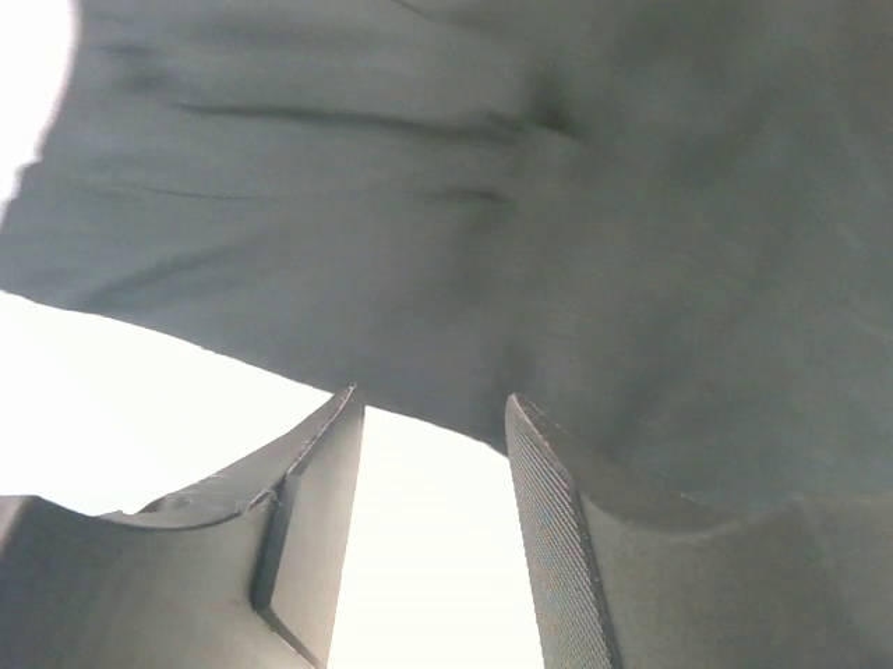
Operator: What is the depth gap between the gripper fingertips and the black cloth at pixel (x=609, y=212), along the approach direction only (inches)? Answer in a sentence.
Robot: For the fingertips to be even with the black cloth, the arm must advance 3.6 inches.
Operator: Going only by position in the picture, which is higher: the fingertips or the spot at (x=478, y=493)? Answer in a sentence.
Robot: In the picture, the fingertips appear higher than the spot at (x=478, y=493).
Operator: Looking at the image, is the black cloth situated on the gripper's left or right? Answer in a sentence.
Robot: The black cloth lies to the gripper's right.
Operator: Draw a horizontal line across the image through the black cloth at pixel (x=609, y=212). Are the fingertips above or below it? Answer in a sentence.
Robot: In the image, the fingertips are below the black cloth at pixel (x=609, y=212).
